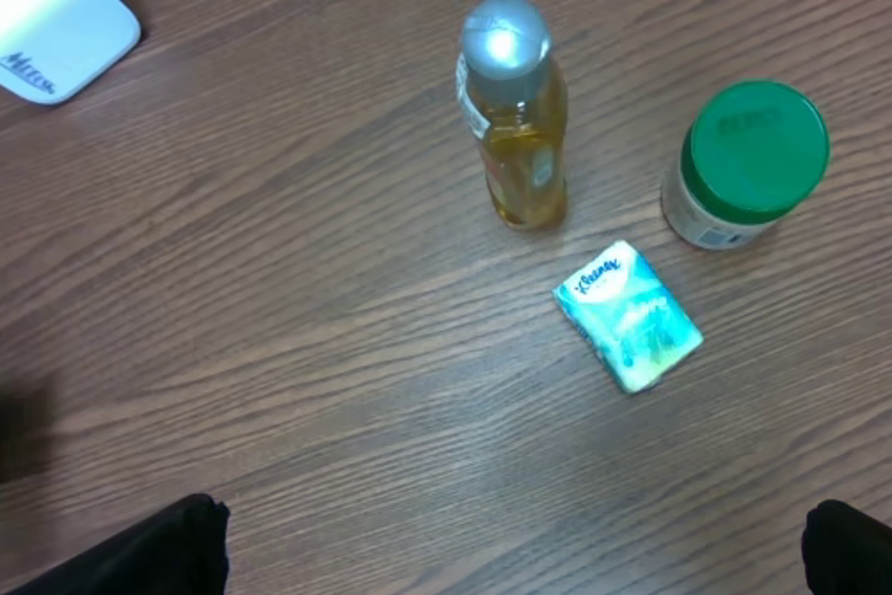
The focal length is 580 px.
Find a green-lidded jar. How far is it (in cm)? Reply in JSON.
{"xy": [745, 174], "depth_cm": 26.9}
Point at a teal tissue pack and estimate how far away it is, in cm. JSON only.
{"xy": [619, 304], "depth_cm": 32.1}
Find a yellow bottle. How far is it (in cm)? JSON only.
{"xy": [509, 77], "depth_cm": 20.3}
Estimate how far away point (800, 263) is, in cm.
34.7
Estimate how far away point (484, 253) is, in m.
0.36
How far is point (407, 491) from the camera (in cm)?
34.3
